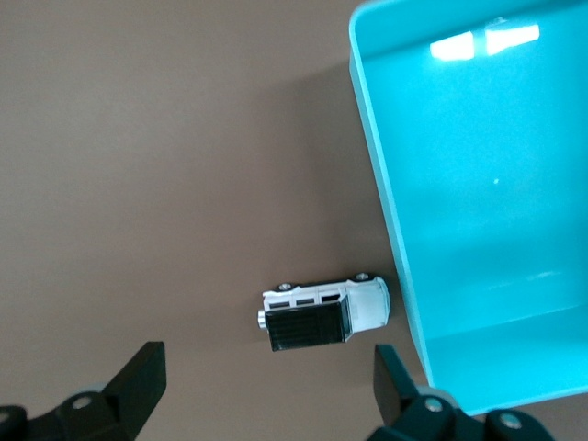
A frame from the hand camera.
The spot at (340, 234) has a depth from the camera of 36.3 centimeters.
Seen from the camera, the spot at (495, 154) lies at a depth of 33.9 centimeters.
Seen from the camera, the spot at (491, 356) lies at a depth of 33.7 centimeters.
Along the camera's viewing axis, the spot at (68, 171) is 36.0 centimeters out.
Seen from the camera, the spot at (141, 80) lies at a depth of 33.9 centimeters.
